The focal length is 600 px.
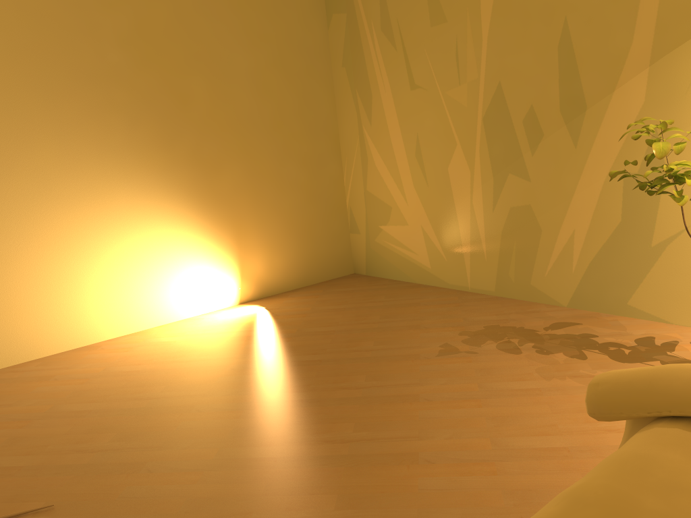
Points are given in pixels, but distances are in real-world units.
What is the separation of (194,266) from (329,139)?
1.21 metres

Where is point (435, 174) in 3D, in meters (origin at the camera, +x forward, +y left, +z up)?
(3.31, -0.50, 0.47)

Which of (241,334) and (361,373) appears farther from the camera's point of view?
(241,334)

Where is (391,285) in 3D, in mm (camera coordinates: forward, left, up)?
(3623, -276, -161)

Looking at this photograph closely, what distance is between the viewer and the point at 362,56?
3591 millimetres

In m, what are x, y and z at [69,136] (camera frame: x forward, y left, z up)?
(2.93, 1.35, 0.60)

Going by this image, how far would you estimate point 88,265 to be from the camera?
3.03 meters

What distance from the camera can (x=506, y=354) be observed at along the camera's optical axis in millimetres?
2312

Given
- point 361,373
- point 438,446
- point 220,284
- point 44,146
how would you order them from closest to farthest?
point 438,446
point 361,373
point 44,146
point 220,284

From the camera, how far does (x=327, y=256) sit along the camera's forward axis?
155 inches

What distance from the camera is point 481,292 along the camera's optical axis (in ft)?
10.6

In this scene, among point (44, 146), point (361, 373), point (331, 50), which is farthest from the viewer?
point (331, 50)

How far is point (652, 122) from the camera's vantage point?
235 cm

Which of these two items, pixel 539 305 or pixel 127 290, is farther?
pixel 127 290

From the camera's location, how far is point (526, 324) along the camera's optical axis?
2634 millimetres

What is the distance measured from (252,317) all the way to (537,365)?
162 cm

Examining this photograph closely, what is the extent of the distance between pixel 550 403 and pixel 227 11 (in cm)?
272

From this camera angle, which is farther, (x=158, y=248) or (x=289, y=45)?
(x=289, y=45)

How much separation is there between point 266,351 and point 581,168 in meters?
1.60

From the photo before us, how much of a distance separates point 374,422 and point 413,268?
182 cm

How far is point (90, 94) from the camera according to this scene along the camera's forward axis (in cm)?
297

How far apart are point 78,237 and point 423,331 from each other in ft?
5.80

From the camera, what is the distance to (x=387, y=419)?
1.88m
